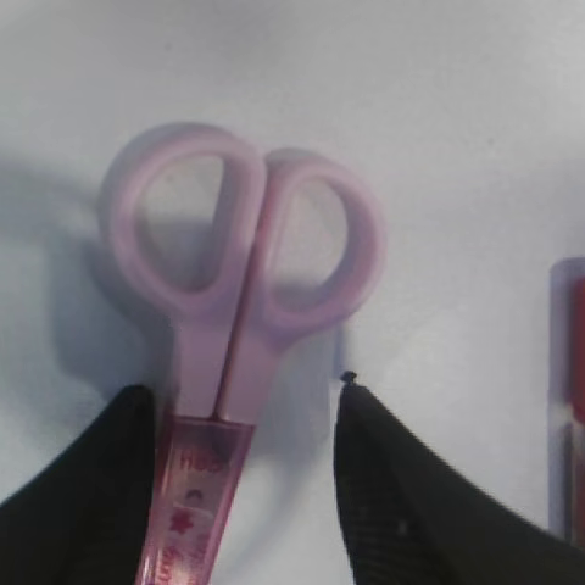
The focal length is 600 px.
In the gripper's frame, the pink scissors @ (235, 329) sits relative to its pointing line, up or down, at 1.9 cm up.
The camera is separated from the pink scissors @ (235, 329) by 12.0 cm.
